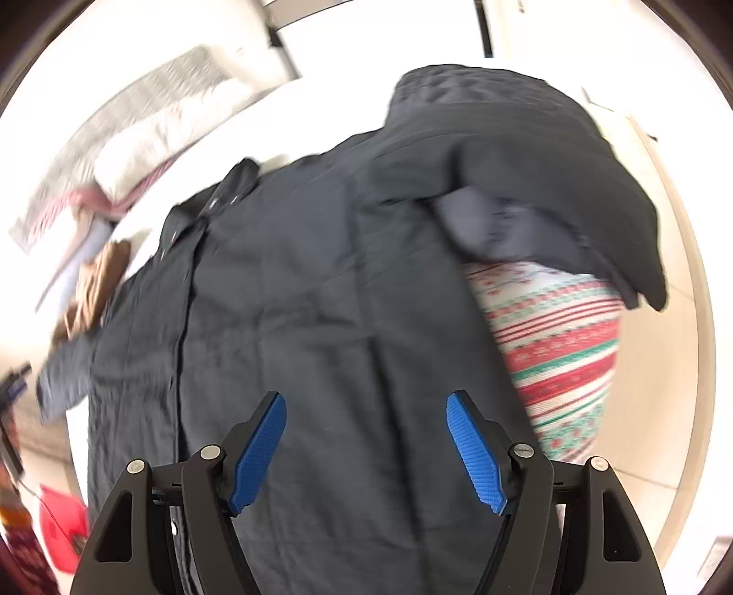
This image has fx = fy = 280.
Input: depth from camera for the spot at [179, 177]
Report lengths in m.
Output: About 0.749 m.
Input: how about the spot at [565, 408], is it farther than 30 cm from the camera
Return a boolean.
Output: False
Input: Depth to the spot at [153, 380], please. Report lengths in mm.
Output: About 261 mm.
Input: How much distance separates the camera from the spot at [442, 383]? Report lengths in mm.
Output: About 155 mm.
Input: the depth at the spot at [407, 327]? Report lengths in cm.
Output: About 17.8 cm.
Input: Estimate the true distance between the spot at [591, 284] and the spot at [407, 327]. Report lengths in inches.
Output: About 6.4 in.
